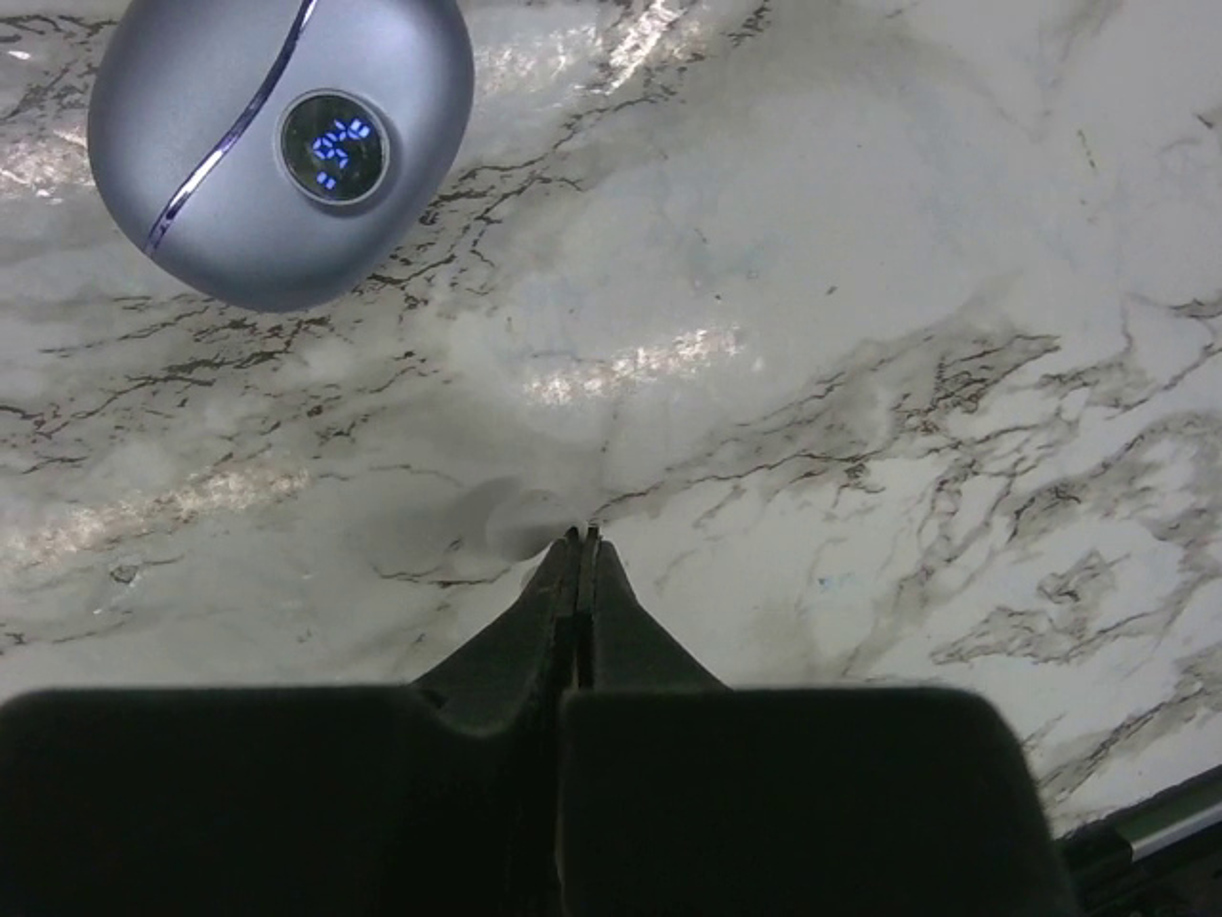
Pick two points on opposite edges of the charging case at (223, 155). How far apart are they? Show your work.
Physical size ≈ 5.3 cm
Opposite edges: (90, 155), (455, 155)
Size in the image = 455 - 90 = 365 px
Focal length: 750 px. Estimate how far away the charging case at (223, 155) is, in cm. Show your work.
Distance = focal length × physical size / size in the image = 750 × 5.3 / 365 = 10.9 cm
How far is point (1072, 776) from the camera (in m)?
0.28
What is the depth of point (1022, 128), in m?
0.18
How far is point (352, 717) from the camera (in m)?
0.03
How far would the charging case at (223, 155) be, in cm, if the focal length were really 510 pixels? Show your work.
Distance = focal length × physical size / size in the image = 510 × 5.3 / 365 = 7.4 cm
